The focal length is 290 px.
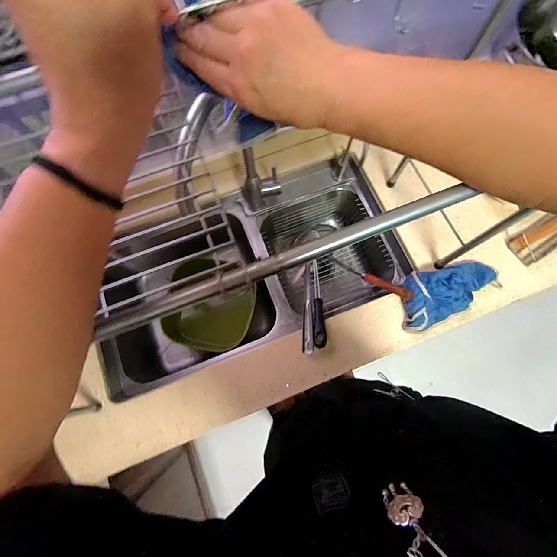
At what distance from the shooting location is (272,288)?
743 mm

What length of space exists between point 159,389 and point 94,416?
0.143 meters

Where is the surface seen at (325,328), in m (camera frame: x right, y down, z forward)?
(0.108, 0.116, 0.666)

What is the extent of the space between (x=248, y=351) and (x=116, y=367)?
1.049 ft

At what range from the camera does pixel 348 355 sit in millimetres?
648

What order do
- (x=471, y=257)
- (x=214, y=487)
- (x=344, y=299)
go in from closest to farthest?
(x=471, y=257), (x=344, y=299), (x=214, y=487)

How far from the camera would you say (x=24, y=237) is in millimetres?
156

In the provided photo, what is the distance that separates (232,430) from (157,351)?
2.036ft

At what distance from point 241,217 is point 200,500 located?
3.488ft

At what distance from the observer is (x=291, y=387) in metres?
0.635

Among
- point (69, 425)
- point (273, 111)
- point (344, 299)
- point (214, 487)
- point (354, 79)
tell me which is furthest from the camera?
point (214, 487)

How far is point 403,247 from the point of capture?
736 mm

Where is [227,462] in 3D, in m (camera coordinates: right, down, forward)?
(-0.218, 0.782, 1.226)

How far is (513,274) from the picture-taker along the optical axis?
695mm

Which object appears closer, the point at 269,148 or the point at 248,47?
the point at 248,47

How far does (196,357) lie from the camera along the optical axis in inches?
36.05

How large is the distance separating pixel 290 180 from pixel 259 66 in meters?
0.613

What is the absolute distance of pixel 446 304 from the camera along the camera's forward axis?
660 mm

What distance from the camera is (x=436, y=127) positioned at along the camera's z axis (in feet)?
0.666

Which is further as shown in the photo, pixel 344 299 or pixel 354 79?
pixel 344 299

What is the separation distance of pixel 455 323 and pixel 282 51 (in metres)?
0.668

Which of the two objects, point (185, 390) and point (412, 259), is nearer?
point (185, 390)

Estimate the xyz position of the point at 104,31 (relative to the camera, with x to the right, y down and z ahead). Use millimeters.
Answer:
(-81, -115, 134)
